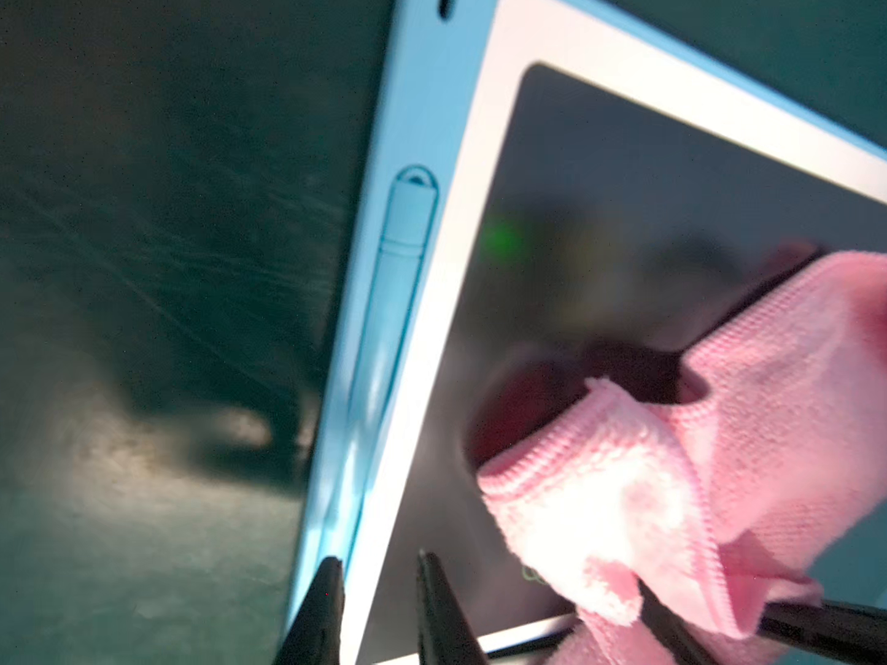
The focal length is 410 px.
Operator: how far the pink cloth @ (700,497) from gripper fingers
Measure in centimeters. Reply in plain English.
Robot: Right now, the pink cloth @ (700,497) is 9.1 centimeters from the gripper tips.
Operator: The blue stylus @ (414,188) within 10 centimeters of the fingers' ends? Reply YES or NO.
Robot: YES
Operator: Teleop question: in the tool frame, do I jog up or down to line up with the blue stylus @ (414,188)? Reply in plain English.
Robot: To aim directly at the blue stylus @ (414,188), the end effector must shift, in its own frame, up.
